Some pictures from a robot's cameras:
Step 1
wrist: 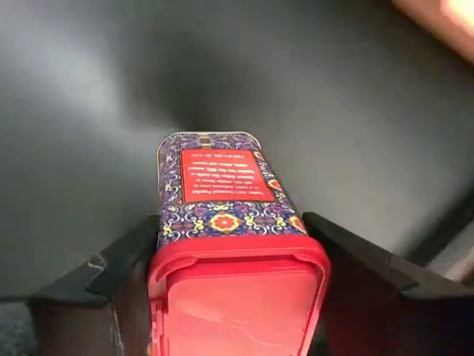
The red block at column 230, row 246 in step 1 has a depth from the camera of 7.7 centimetres.
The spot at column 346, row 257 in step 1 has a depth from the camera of 8.0 centimetres.
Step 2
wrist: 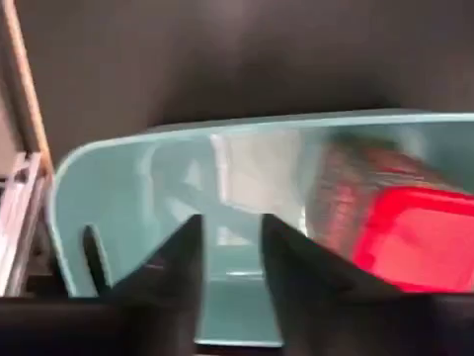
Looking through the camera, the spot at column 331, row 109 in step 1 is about 22.0 centimetres away.
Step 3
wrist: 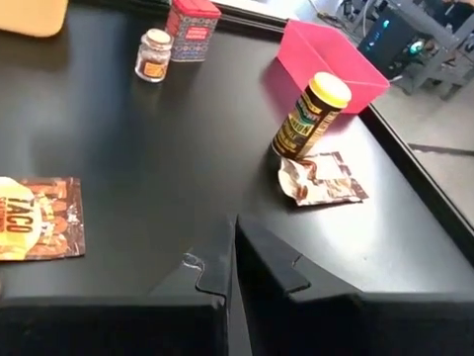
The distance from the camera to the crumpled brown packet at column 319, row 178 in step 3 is 41.7 centimetres.
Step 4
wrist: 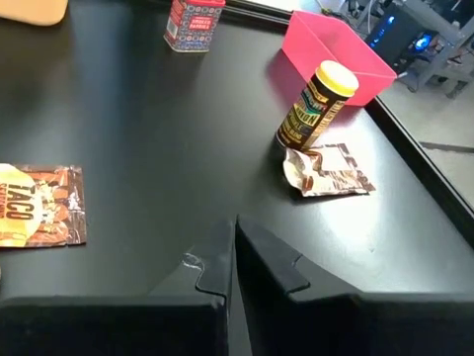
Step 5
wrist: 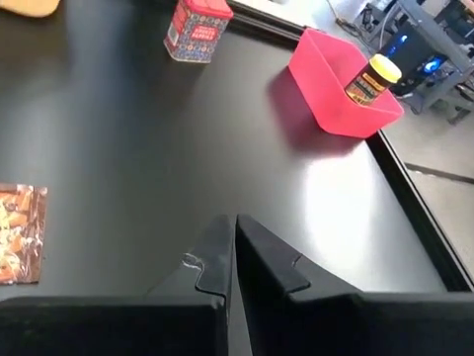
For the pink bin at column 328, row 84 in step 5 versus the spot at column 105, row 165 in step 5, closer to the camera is the spot at column 105, row 165 in step 5.
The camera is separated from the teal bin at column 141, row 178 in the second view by 21.5 centimetres.
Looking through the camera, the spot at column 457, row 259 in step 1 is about 26.6 centimetres away.
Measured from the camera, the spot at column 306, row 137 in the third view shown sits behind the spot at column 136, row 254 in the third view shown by 13.4 centimetres.
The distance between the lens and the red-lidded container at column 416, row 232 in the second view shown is 13.1 centimetres.
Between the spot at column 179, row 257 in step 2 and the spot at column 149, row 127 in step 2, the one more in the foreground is the spot at column 179, row 257 in step 2.
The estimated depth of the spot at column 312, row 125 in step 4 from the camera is 39.3 centimetres.
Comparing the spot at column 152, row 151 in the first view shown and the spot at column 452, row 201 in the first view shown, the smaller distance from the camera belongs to the spot at column 152, row 151 in the first view shown.
